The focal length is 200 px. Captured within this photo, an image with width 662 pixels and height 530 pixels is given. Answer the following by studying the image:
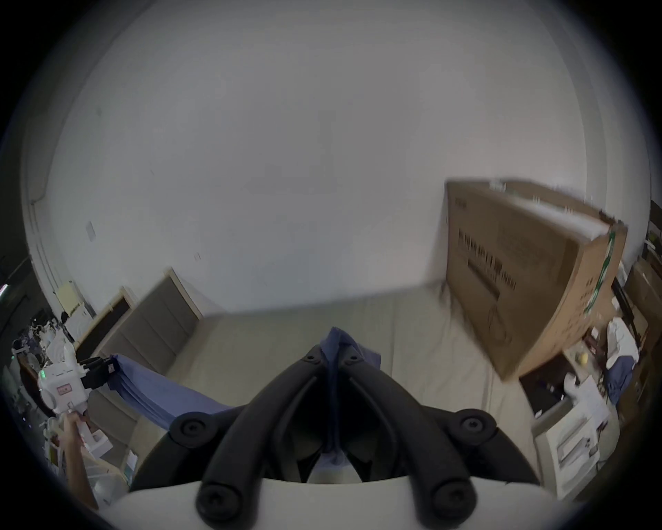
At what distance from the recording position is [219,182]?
2.338 ft

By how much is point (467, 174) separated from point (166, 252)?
1597 millimetres

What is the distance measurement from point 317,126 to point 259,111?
244 millimetres

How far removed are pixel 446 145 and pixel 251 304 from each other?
1222 mm

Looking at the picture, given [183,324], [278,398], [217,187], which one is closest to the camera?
[278,398]

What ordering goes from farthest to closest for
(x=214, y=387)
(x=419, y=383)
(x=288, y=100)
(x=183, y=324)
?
(x=183, y=324) → (x=214, y=387) → (x=288, y=100) → (x=419, y=383)

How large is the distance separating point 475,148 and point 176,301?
1.722m

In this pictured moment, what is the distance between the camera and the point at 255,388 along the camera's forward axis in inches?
23.69

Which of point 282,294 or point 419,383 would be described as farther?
point 282,294

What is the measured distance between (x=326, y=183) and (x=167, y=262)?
1.049m

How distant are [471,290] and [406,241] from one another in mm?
348

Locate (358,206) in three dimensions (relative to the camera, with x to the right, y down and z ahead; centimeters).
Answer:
(10.9, -23.3, 75.6)

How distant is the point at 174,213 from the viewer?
0.781 meters

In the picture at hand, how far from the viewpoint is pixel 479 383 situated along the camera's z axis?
0.421 metres

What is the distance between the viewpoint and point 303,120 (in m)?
0.595

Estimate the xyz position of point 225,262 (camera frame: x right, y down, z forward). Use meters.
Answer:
(-0.537, -0.017, 0.909)

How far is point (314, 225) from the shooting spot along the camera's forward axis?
0.802 m

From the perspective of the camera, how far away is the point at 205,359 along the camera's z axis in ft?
2.486

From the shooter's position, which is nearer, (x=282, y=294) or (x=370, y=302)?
(x=370, y=302)

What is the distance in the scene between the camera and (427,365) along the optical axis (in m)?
0.547

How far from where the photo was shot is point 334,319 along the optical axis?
85.5cm

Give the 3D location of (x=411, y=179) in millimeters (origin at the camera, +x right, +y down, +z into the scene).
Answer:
(317, -338, 687)

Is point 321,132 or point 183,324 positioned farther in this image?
point 183,324
